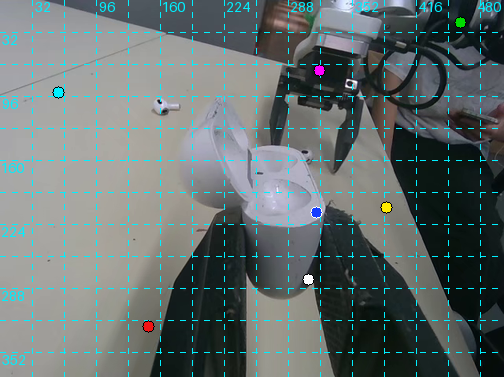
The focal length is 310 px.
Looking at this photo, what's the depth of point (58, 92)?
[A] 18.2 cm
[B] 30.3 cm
B
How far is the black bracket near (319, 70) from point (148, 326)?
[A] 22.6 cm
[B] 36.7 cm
A
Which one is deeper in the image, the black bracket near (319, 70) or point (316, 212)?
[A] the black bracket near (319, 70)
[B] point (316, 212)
A
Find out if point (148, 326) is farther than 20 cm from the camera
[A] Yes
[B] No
B
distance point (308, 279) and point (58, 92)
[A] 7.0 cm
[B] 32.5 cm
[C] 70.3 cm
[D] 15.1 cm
B
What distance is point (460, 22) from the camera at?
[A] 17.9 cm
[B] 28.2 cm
B
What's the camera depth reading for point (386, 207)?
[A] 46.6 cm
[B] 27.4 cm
B
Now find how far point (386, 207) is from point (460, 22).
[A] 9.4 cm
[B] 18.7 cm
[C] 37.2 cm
B
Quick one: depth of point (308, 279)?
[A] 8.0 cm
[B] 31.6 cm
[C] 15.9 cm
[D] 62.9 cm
A
